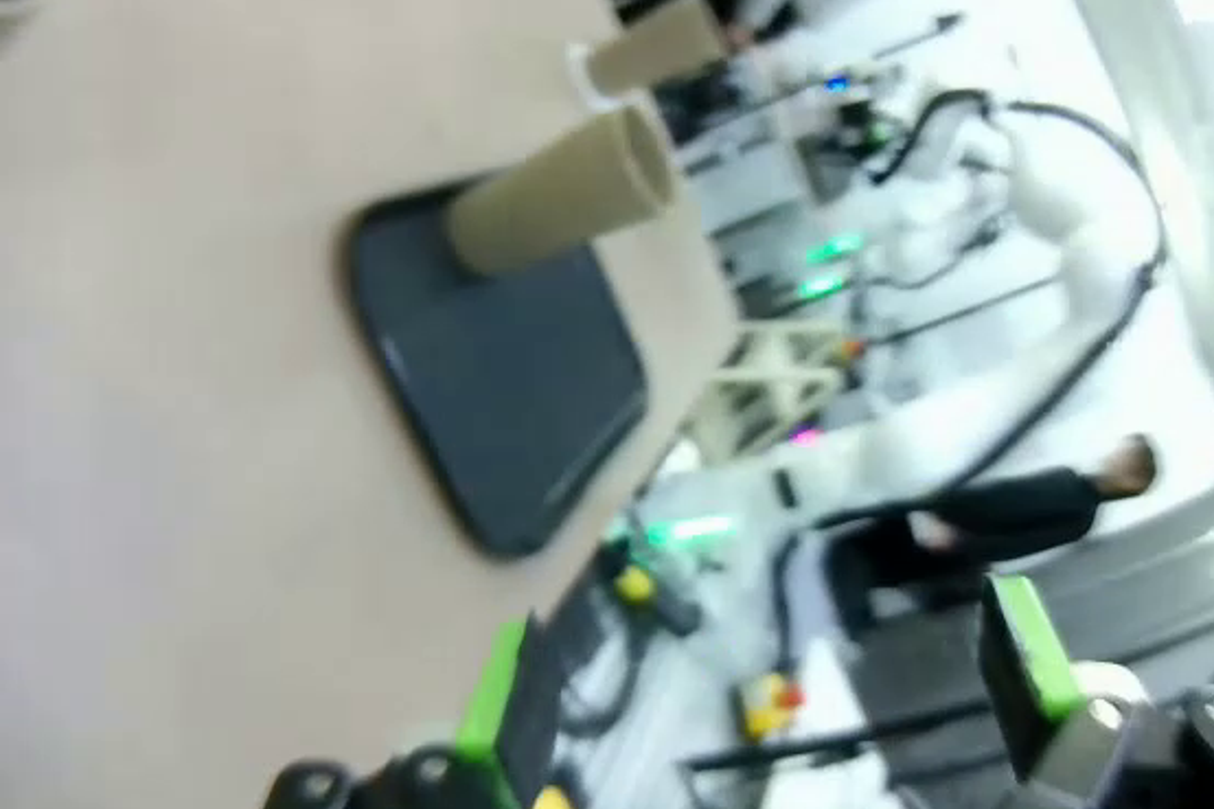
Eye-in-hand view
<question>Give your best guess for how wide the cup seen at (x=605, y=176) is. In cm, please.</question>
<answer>7.3 cm.</answer>
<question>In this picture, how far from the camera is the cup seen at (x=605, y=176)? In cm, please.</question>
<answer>51.7 cm.</answer>
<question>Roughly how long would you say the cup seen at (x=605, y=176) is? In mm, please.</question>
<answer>180 mm.</answer>
